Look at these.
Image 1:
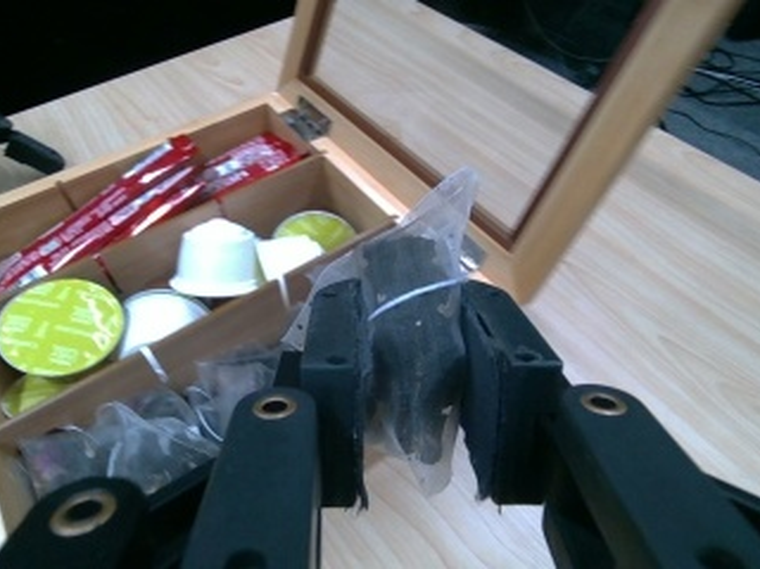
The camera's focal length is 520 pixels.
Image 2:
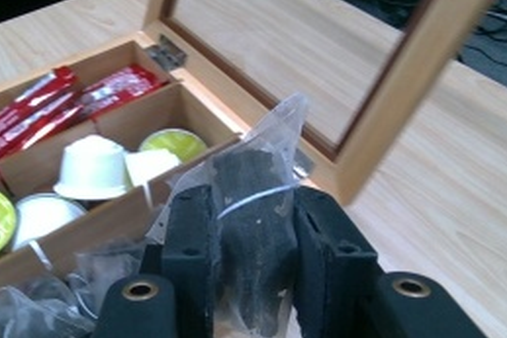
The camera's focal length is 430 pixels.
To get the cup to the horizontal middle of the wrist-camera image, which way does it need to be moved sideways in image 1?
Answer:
right
